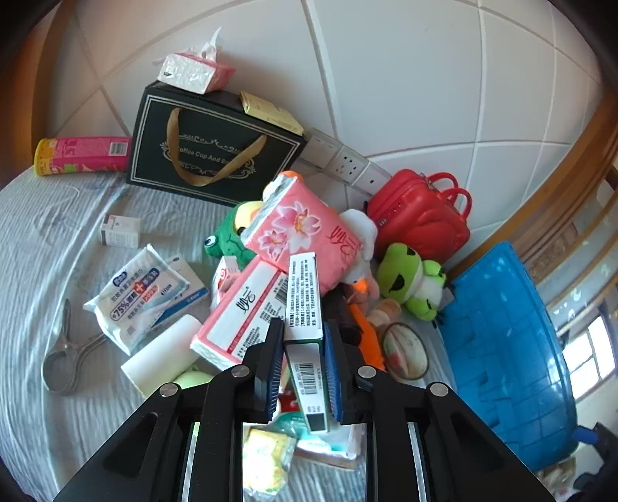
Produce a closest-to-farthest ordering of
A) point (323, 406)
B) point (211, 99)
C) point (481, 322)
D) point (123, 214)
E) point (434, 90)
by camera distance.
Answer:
1. point (323, 406)
2. point (211, 99)
3. point (123, 214)
4. point (434, 90)
5. point (481, 322)

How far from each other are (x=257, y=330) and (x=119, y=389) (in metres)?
0.17

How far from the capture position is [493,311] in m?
0.43

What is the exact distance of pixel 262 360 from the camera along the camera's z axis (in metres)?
0.08

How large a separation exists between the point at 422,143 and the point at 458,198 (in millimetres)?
296

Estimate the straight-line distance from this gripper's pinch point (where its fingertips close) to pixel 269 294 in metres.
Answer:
0.10

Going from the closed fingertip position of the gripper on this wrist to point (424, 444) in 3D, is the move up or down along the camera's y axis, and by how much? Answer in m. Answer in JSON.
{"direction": "down", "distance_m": 0.022}

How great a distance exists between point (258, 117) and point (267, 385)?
1.136ft

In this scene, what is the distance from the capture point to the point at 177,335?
0.690ft

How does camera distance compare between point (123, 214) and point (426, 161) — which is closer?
point (123, 214)

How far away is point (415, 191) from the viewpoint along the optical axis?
477mm

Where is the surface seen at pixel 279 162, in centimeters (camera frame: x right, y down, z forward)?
(-4.4, -17.3, 38.0)

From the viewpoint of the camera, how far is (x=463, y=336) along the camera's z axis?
0.50 m

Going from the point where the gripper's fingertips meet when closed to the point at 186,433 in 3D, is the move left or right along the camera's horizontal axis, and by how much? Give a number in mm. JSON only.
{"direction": "left", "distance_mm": 39}

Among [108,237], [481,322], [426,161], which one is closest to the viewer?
[108,237]

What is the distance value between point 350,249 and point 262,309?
124 millimetres

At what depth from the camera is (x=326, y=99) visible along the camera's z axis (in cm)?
40.1

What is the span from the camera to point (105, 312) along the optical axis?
0.18 metres

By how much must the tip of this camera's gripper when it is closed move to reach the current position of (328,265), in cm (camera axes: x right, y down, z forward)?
(2.6, -3.4, 13.4)

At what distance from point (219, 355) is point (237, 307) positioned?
0.05 m

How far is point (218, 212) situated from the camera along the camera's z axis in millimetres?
409

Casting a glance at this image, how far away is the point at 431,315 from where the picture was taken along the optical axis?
0.52 m

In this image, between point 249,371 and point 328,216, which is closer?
point 249,371

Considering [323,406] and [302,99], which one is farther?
[302,99]

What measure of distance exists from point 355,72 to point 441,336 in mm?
701

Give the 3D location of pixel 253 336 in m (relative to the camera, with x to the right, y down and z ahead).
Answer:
(-0.044, 0.062, 0.195)

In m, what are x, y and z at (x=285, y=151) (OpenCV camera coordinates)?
(-0.033, -0.187, 0.363)
